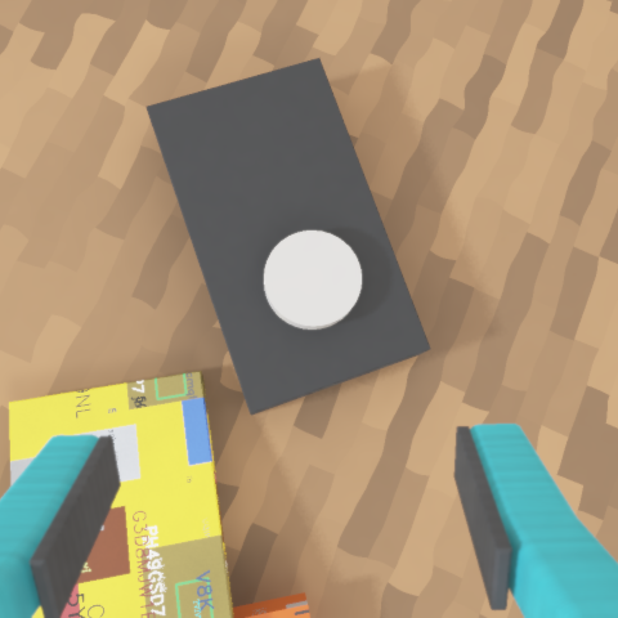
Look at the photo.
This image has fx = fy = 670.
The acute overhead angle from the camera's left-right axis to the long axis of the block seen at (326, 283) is 70°.
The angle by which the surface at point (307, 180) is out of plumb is 90°.
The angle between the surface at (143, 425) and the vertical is 79°.
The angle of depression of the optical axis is 79°.
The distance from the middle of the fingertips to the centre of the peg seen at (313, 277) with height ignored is 6 centimetres.
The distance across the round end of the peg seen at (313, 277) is 3 centimetres.
